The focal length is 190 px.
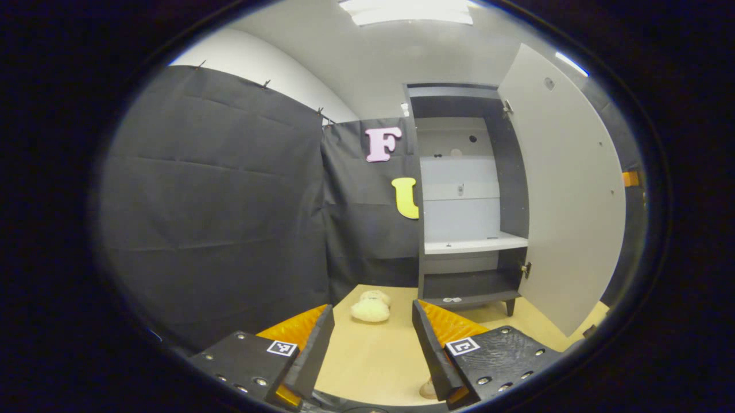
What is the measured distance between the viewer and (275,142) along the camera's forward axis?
2.957 ft

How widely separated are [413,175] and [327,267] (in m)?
0.894

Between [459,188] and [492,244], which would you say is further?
[459,188]

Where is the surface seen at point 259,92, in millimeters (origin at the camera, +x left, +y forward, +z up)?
(640, 735, 787)

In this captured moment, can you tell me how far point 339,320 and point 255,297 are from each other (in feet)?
1.424

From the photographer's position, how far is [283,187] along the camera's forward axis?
3.092 feet

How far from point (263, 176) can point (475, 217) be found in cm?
101.2

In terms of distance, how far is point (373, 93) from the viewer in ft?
7.939

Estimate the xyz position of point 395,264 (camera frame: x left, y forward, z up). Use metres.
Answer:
(-0.165, 1.018, -0.365)

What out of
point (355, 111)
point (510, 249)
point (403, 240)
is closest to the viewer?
point (510, 249)

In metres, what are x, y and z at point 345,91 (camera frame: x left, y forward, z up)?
(0.340, 2.323, 2.106)

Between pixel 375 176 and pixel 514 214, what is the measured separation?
887mm

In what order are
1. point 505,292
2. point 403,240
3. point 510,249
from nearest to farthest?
point 505,292
point 510,249
point 403,240

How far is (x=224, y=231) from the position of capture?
0.598 meters

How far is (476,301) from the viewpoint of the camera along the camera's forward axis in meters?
0.418

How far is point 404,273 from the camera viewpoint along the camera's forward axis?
100.0cm

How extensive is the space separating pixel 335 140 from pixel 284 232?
877 millimetres

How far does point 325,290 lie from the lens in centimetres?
107.6

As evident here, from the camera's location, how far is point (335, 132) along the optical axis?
1347mm

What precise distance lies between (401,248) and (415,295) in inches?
13.31

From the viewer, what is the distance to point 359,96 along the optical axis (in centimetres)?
248.3

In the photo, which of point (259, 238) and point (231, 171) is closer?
point (231, 171)
